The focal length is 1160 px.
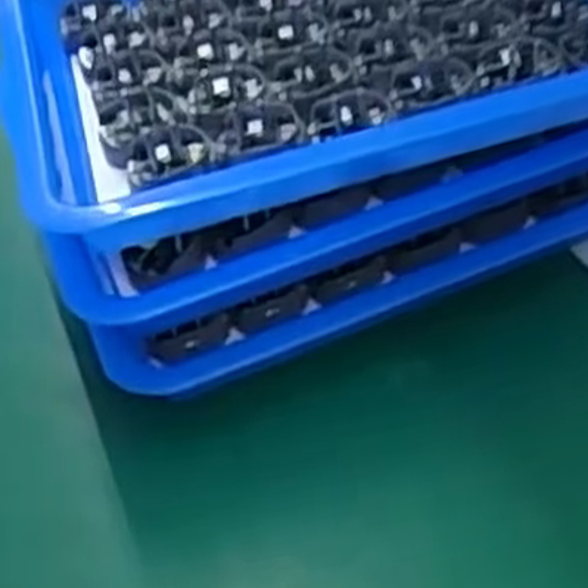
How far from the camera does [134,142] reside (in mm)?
374

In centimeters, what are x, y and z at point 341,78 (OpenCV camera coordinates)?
(1.6, -7.2, 38.2)

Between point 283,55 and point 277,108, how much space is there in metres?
0.032

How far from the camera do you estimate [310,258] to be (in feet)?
1.155

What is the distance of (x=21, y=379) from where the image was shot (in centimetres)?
42.5

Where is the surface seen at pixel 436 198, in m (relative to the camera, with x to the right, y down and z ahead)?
(0.045, -0.030, 0.359)

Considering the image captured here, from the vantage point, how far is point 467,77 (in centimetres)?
37.0

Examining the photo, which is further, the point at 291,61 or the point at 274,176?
the point at 291,61

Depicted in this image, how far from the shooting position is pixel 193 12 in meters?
0.429

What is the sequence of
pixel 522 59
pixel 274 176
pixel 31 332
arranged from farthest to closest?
pixel 31 332 > pixel 522 59 > pixel 274 176

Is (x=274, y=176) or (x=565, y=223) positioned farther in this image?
(x=565, y=223)

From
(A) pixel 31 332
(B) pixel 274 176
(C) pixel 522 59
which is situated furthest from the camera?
(A) pixel 31 332

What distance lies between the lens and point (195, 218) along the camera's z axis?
13.39 inches

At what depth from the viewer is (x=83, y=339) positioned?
360 mm

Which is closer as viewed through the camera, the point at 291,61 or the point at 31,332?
the point at 291,61

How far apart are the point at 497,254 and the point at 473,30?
0.077 meters

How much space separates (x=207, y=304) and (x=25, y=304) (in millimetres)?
121

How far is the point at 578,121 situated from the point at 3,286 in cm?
24.3

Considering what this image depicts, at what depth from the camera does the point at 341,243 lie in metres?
0.353

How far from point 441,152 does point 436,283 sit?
0.166 ft

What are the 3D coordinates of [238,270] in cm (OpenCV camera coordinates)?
(-1.7, -0.7, 34.6)

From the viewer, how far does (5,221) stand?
19.88 inches

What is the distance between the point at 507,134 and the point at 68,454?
0.174m
